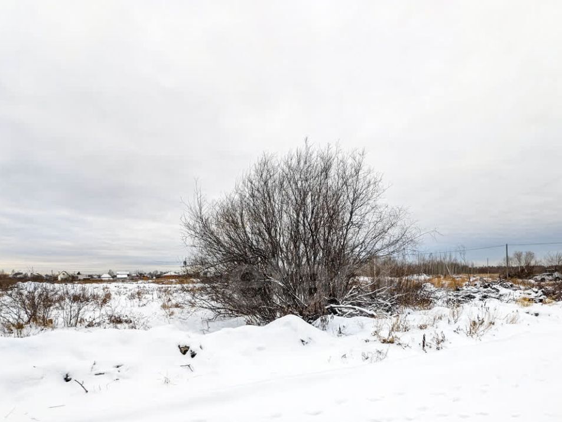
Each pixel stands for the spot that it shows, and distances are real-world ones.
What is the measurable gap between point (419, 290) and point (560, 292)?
7377 millimetres

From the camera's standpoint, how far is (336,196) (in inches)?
366

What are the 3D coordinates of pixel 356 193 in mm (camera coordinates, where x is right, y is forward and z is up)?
(2096, 9530, 470)

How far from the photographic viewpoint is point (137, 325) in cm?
936

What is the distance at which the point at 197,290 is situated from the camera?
34.4 ft

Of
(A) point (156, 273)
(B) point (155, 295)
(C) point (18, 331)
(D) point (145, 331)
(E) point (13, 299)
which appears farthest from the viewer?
(A) point (156, 273)

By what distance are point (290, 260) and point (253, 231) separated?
1.26 meters

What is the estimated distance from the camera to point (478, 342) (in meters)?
6.82

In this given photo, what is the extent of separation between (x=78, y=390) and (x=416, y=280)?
1185 centimetres

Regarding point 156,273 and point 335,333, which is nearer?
point 335,333

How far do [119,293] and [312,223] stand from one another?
1668 cm

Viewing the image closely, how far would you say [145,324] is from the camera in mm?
9555

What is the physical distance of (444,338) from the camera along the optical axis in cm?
656

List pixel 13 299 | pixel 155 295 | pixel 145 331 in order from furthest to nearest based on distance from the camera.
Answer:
pixel 155 295 > pixel 13 299 > pixel 145 331

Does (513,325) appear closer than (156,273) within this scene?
Yes

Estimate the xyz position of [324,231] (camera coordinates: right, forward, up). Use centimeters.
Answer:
(117, 921, -54)

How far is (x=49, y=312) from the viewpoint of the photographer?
371 inches

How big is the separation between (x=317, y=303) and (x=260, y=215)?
2.70m

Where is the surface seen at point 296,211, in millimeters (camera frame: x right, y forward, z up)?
(429, 9202, -4)

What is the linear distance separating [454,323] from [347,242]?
3327mm

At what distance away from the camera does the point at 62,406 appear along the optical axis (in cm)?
418

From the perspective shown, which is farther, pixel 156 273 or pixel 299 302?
pixel 156 273

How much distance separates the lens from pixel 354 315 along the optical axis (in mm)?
9295
